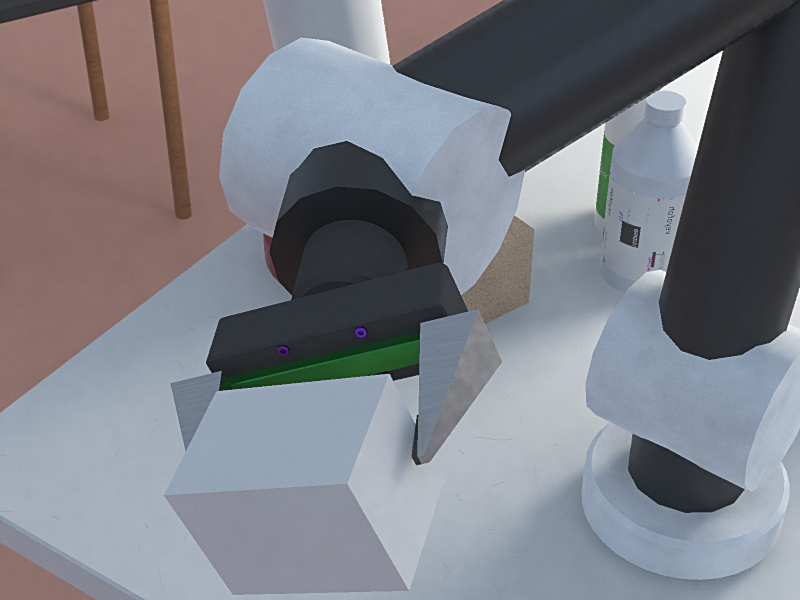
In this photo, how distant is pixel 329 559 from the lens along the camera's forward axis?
47.9 cm

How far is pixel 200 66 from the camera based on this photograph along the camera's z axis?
9.035ft

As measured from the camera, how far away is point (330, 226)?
0.588 m

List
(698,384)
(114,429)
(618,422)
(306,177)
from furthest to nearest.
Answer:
(114,429), (618,422), (698,384), (306,177)

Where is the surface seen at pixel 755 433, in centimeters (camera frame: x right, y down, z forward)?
(20.2, 7.6, 77.4)

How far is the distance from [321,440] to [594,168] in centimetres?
81.3

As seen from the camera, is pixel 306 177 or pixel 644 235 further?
pixel 644 235

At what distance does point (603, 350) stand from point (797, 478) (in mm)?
207

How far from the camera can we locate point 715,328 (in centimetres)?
78.2

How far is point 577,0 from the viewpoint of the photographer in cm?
64.1

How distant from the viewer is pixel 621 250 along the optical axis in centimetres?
107.4

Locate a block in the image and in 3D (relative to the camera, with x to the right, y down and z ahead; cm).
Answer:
(308, 488), at (-3.1, 6.3, 45.5)

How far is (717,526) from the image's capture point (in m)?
0.851

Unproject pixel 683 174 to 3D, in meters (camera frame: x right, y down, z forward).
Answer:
(0.213, -0.094, 1.024)

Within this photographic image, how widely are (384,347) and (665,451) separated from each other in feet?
1.162

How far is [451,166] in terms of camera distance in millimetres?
606

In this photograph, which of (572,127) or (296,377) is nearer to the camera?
(296,377)

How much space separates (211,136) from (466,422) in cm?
166.4
